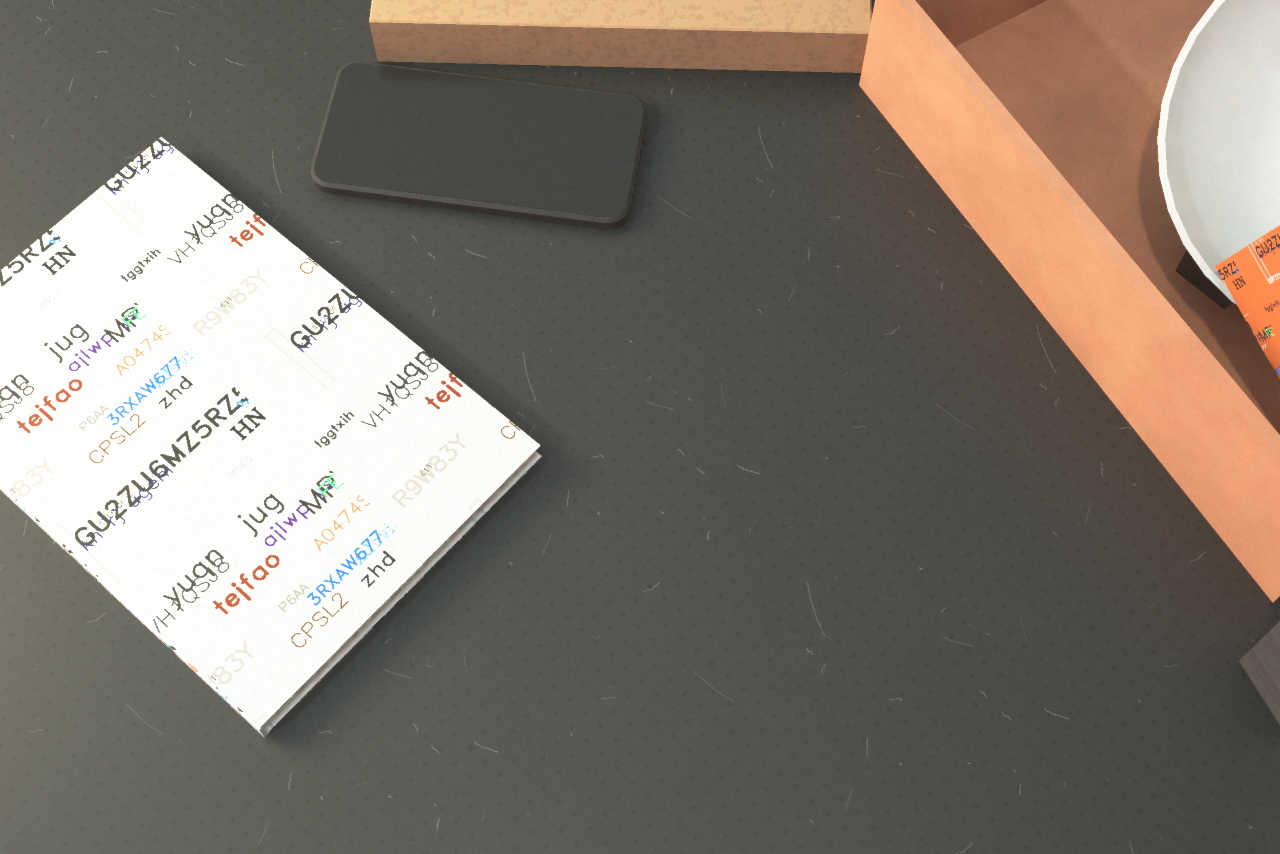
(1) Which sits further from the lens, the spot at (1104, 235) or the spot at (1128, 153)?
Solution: Farther: the spot at (1128, 153)
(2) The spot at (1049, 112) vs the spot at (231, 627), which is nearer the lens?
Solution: The spot at (231, 627) sits closer.
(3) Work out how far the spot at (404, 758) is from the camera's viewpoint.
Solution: Around 66.8 cm.
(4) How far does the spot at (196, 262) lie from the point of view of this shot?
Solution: The depth is 75.1 cm.
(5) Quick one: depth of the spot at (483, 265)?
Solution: Somewhere near 76.4 cm.
